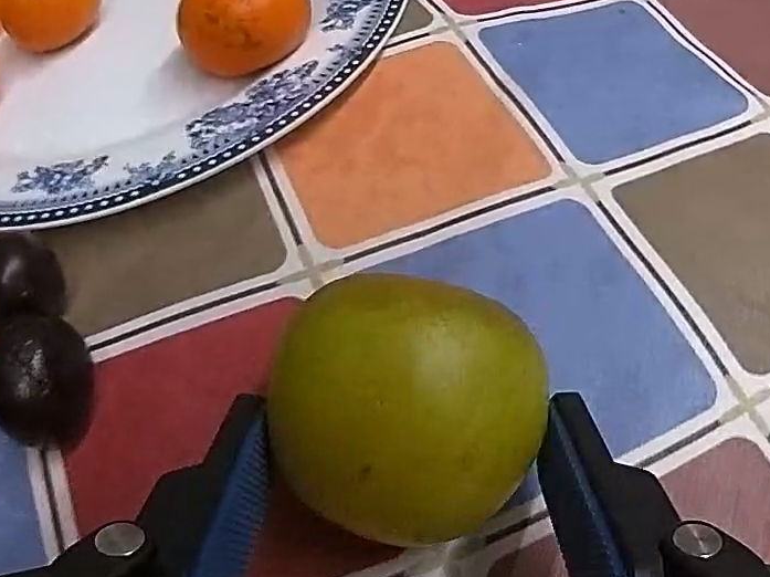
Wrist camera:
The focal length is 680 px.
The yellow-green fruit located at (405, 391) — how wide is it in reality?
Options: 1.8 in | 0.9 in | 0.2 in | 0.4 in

1.8 in

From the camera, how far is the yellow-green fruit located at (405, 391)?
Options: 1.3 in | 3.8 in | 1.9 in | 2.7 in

3.8 in

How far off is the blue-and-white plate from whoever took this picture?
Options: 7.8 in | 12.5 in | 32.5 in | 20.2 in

7.8 in

